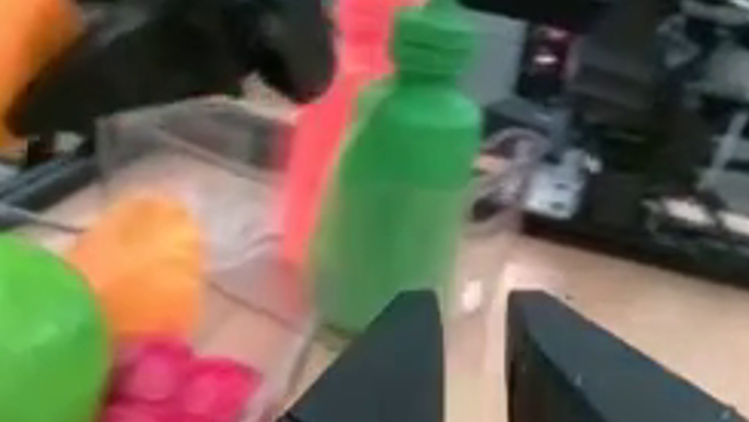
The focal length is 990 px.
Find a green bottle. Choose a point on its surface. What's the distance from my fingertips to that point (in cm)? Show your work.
Where the fingertips would meet: pixel (469, 325), depth ≈ 11.0 cm
Green bottle: pixel (402, 181), depth ≈ 51.2 cm
Forward = object depth - fingertip depth = 51.2 - 11.0 = 40.2 cm
Right of the fingertips ≈ 0.3 cm
Down from the fingertips ≈ -0.4 cm
Total distance = √(forward² + right² + down²) = √(40.2² + 0.3² + (-0.4)²) = 40.2 cm
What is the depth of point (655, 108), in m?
0.71
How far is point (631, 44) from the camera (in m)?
0.70
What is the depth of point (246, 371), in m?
0.36
